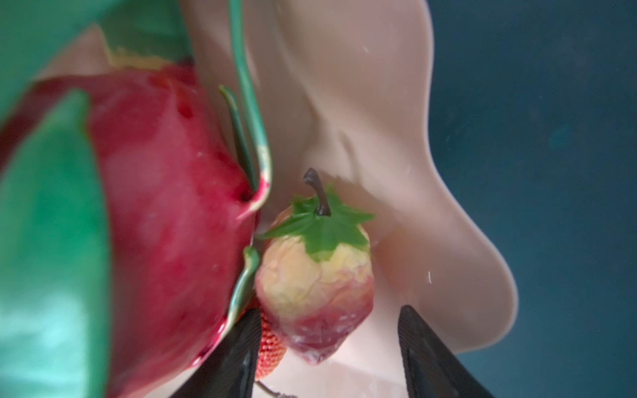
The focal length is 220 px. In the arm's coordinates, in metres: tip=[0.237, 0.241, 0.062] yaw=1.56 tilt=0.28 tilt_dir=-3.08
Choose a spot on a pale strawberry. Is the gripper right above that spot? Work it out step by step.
Pale strawberry: at (317, 275)
Where the gripper would land: (323, 321)
Gap right in the picture ≈ -0.002 m
Gap up in the picture ≈ 0.024 m
Picture right, in the arm's axes = (cos(yaw), sin(yaw)) = (cos(1.56), sin(1.56)) = (0.011, 1.000)
Picture up, in the arm's axes = (-sin(yaw), cos(yaw)) = (-1.000, 0.011)
Move = gap right × picture right + gap up × picture up = -0.002 × (0.011, 1.000) + 0.024 × (-1.000, 0.011) = (-0.024, -0.002) m
Goal = tip + move = (0.237, 0.241) + (-0.024, -0.002) = (0.213, 0.239) m
Distance to move = √((-0.024)² + (-0.002)²) = 0.024 m
Lined up (within 0.02 m)? 0.024 ≥ 0.02, so no
